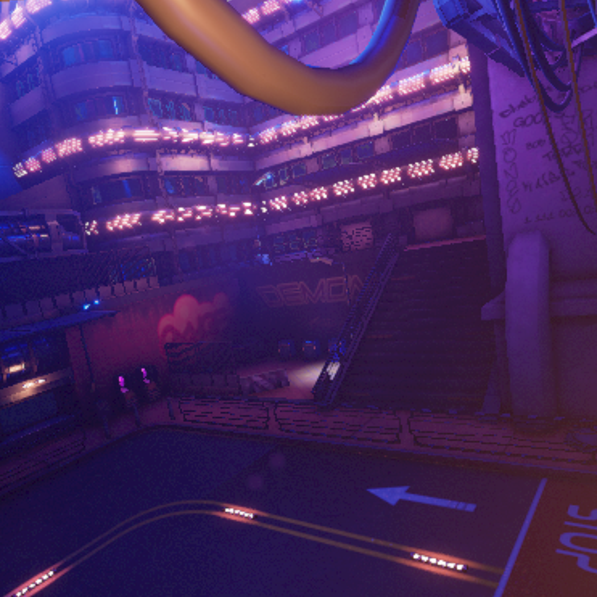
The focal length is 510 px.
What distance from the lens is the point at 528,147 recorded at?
1762cm

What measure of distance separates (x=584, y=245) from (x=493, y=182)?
15.6ft

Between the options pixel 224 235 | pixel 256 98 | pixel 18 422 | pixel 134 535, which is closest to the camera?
pixel 256 98

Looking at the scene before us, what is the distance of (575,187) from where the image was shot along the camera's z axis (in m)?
17.2

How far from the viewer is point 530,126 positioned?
57.4ft

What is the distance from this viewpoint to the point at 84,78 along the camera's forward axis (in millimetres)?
28230

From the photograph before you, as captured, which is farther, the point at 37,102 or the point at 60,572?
the point at 37,102

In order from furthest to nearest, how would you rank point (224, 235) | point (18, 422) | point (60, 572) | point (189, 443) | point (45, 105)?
point (224, 235) > point (45, 105) > point (18, 422) > point (189, 443) > point (60, 572)

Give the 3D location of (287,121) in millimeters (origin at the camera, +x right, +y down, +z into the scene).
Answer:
(-1073, -11985, 36529)

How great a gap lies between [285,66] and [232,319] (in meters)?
33.1

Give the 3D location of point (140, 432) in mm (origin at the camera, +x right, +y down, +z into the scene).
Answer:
(-7378, 6211, 22680)

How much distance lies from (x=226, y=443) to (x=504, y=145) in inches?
562

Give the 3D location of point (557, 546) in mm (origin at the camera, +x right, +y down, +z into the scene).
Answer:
(5474, 5382, 11610)

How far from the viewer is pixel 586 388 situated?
17.5m

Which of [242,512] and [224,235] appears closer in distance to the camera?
[242,512]

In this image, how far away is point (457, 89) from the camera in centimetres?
3119

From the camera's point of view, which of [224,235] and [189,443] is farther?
[224,235]

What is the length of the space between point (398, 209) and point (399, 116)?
212 inches

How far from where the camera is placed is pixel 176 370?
28.3 m

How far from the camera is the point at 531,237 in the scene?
1787 centimetres

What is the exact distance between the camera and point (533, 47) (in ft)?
28.9

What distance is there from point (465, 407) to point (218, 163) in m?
23.1

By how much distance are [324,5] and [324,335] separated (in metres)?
20.4
